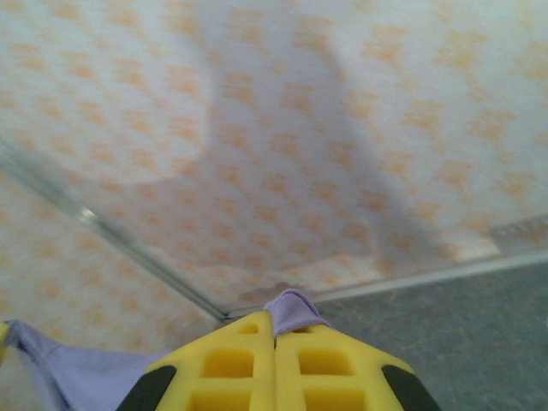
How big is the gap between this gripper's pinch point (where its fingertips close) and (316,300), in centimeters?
80.1

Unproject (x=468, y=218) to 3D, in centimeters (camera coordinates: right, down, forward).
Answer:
(34.5, 2.9, 60.0)

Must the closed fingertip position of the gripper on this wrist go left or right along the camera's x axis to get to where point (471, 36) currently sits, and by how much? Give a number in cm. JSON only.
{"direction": "right", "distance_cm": 23.4}

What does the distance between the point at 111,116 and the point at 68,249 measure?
15.10 inches

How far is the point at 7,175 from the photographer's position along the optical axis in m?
0.752

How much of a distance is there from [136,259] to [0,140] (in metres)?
0.414

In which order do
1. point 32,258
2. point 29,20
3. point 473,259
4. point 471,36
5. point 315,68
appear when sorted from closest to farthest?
1. point 471,36
2. point 315,68
3. point 29,20
4. point 473,259
5. point 32,258

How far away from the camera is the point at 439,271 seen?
0.694m

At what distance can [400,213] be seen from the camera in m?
0.627

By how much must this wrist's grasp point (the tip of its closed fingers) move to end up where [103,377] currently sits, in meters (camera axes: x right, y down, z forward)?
(-0.206, 0.171, 0.297)

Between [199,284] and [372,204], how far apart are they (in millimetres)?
609

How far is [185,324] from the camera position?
983 mm

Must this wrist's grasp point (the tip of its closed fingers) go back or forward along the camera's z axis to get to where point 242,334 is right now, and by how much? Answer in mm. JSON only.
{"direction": "back", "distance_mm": 17}

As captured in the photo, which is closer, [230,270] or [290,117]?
[290,117]

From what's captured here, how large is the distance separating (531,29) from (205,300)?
3.205 feet

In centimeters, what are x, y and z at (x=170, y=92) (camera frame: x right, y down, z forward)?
(-17.7, -18.3, 55.2)

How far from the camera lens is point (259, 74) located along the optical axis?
497mm

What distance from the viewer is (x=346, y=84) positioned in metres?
0.478

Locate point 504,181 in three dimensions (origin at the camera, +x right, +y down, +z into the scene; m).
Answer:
(0.364, -0.033, 0.531)

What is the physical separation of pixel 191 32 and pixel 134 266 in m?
0.665

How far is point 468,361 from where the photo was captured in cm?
54.6

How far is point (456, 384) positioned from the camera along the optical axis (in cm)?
53.6

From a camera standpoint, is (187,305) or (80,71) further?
(187,305)

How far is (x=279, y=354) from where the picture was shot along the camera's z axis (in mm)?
67

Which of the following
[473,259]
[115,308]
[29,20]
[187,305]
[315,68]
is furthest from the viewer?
[187,305]

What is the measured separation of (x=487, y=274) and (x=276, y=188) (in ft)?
1.409
